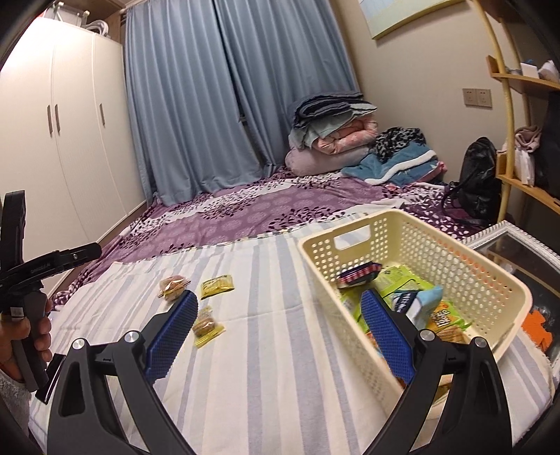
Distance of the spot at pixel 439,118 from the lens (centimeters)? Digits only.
80.6
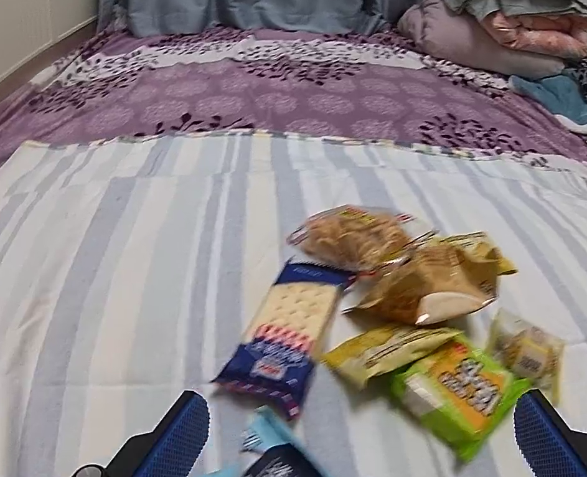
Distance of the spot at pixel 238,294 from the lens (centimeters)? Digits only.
28.3
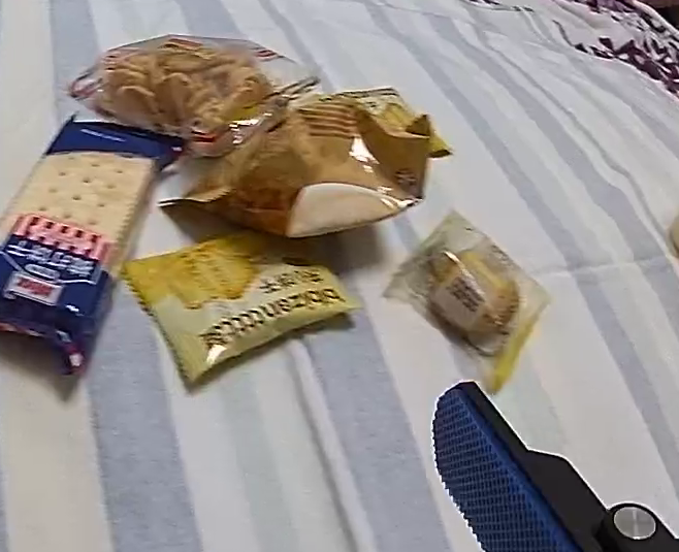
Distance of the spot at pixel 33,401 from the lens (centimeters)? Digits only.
18.7
